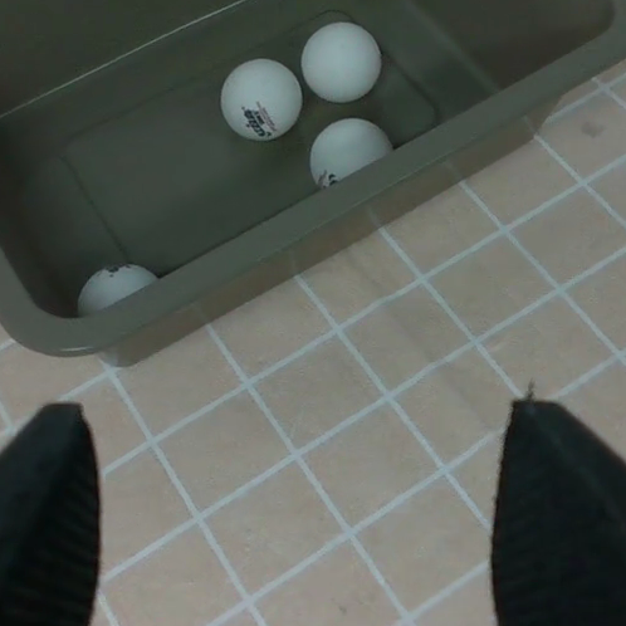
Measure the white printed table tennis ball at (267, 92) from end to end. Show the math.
True size ~ 3.9 cm
Edge pixels: (232, 127), (289, 71)
Apparent size = sqrt((289 - 232)**2 + (127 - 71)**2) = 80 px
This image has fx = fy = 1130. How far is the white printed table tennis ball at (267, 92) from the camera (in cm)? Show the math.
Distance = focal length * true size / apparent size = 1130 * 3.9 / 80 = 55.1 cm
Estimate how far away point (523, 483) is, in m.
0.11
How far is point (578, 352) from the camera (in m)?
0.50
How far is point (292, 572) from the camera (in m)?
0.45
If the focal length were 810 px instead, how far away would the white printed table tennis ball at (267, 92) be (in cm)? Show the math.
Distance = focal length * true size / apparent size = 810 * 3.9 / 80 = 39.5 cm
